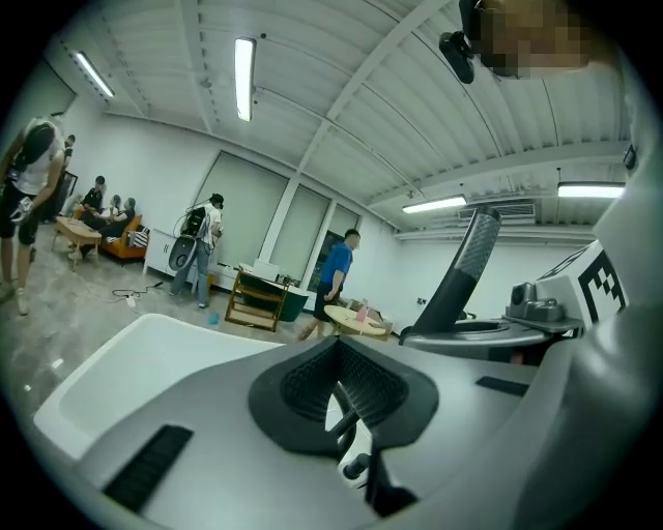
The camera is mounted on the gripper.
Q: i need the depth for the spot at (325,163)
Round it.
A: 260 centimeters.
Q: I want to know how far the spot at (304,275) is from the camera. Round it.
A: 332 centimeters.
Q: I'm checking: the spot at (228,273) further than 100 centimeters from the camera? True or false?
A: True.
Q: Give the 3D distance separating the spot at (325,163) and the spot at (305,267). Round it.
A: 215 centimeters.
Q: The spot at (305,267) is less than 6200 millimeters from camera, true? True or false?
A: True.
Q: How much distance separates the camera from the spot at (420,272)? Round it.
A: 347 centimeters.
